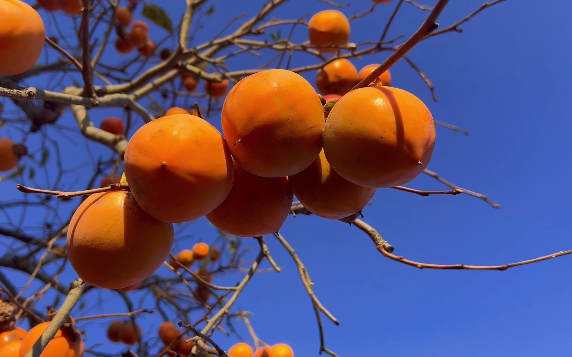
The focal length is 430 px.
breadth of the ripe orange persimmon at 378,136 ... 7.1 cm
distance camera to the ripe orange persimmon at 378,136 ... 26.5 cm
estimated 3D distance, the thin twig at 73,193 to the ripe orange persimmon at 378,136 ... 19.1 cm
